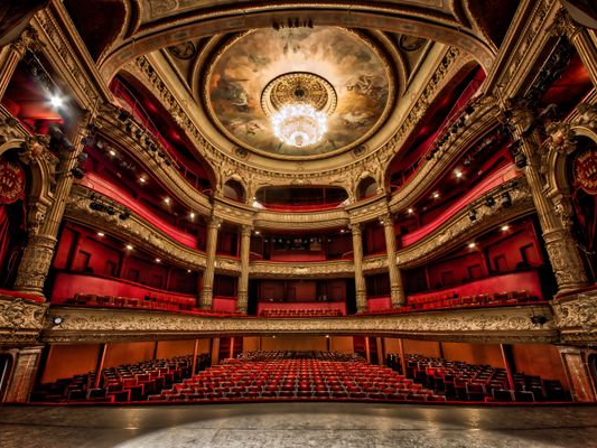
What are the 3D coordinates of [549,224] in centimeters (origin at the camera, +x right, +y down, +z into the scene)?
(530, 1, 578)

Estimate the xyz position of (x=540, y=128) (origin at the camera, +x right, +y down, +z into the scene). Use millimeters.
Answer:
(5465, -2163, 6177)

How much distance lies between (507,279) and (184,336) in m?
10.8

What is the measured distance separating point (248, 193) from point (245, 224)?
7.22 ft

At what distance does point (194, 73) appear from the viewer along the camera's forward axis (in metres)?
11.6

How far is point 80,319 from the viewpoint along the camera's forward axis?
616cm

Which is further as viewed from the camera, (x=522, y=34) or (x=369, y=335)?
(x=369, y=335)

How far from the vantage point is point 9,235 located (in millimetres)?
5648

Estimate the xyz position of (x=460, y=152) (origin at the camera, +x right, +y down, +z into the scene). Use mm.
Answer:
(5723, -2506, 9620)

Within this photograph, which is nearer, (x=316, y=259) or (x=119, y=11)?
(x=119, y=11)

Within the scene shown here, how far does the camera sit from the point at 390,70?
1170 centimetres

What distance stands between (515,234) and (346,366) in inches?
282

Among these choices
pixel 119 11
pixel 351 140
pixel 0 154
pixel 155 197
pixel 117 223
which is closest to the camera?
pixel 0 154

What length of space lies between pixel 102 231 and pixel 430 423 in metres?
10.1

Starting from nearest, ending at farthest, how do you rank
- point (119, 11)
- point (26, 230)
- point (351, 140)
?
point (26, 230) → point (119, 11) → point (351, 140)

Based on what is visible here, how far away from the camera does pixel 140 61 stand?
33.0 ft

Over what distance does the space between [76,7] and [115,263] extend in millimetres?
8570

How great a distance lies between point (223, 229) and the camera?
52.6 feet

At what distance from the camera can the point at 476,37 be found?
7.20 m

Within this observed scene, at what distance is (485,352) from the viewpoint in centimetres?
963

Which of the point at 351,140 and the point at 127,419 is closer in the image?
the point at 127,419

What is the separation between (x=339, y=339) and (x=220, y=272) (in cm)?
746

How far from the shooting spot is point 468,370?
8.25m
